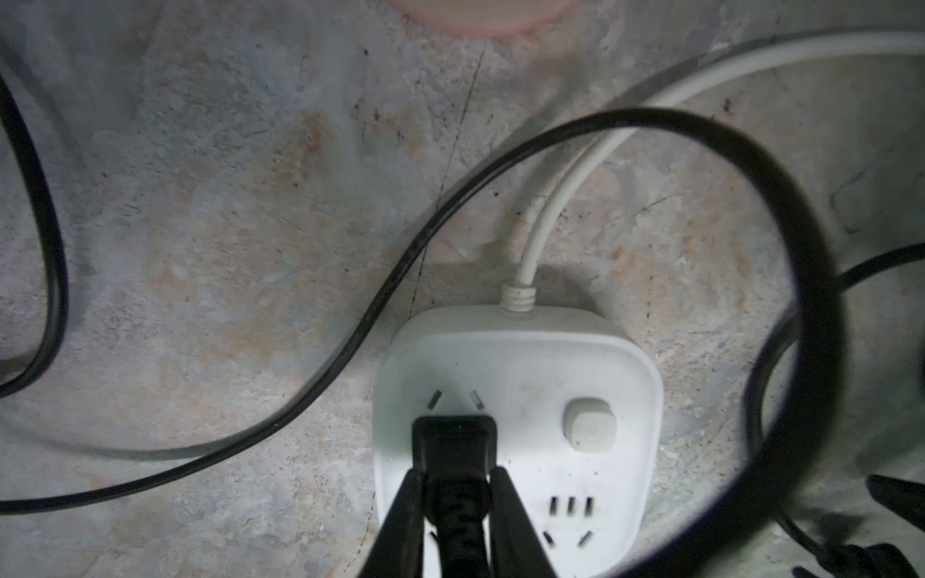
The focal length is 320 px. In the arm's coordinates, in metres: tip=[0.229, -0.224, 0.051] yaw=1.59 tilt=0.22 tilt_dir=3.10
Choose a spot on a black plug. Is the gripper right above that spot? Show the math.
Black plug: pixel (453, 436)
Where the gripper would land: (456, 478)
Gap right in the image ≈ -0.001 m
Gap up in the image ≈ 0.010 m
Image right, in the arm's axes = (cos(yaw), sin(yaw)) = (cos(1.59), sin(1.59)) = (-0.019, 1.000)
Image up, in the arm's axes = (-sin(yaw), cos(yaw)) = (-1.000, -0.019)
Move = gap right × image right + gap up × image up = -0.001 × (-0.019, 1.000) + 0.010 × (-1.000, -0.019) = (-0.010, -0.001) m
New position = tip + move = (0.229, -0.224) + (-0.010, -0.001) = (0.219, -0.225) m
Distance to move = √((-0.010)² + (-0.001)²) = 0.010 m
Lined up (within 0.02 m)? 0.010 < 0.02, so yes
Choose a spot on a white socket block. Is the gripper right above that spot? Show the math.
White socket block: pixel (550, 360)
Where the gripper would land: (456, 478)
Gap right in the image ≈ 0.030 m
Gap up in the image ≈ 0.028 m
Image right, in the arm's axes = (cos(yaw), sin(yaw)) = (cos(1.59), sin(1.59)) = (-0.019, 1.000)
Image up, in the arm's axes = (-sin(yaw), cos(yaw)) = (-1.000, -0.019)
Move = gap right × image right + gap up × image up = 0.030 × (-0.019, 1.000) + 0.028 × (-1.000, -0.019) = (-0.029, 0.029) m
New position = tip + move = (0.229, -0.224) + (-0.029, 0.029) = (0.200, -0.195) m
Distance to move = √((-0.029)² + 0.029²) = 0.041 m
Lined up (within 0.02 m)? 0.041 ≥ 0.02, so no
